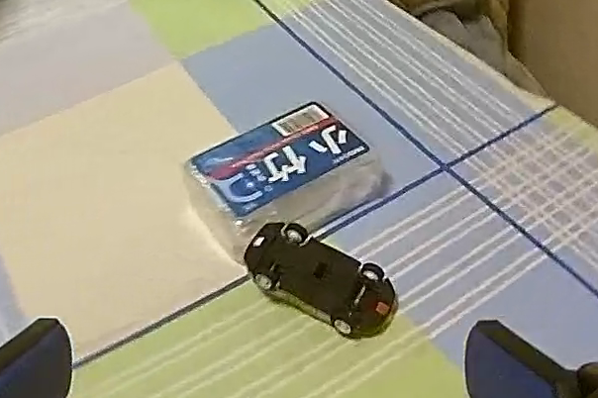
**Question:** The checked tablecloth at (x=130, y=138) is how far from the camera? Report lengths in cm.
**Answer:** 41.9

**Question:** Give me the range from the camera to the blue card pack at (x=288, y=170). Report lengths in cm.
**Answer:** 34.5

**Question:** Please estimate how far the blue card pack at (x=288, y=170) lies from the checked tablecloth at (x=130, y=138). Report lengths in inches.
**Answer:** 4.6

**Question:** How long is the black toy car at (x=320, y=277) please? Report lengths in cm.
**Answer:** 7.0

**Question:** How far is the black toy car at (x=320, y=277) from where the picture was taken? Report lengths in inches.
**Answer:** 12.4

